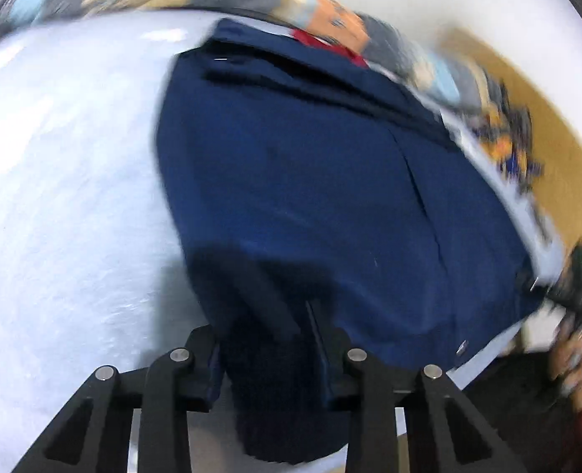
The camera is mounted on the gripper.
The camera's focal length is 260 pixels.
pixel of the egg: no egg in view
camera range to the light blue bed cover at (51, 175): 100 mm
